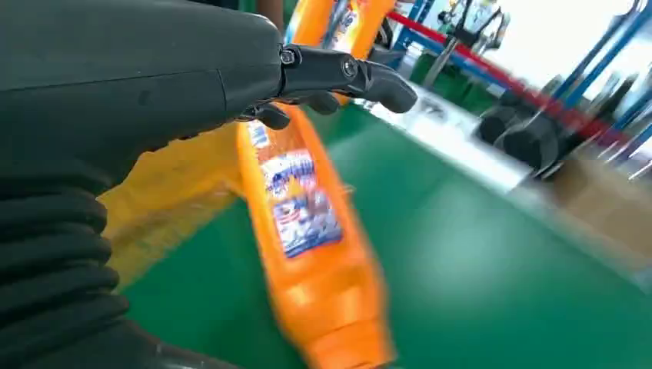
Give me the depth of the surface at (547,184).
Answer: 79.4cm
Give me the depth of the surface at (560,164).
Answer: 79.2cm
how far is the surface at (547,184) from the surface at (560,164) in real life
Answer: 5.7cm
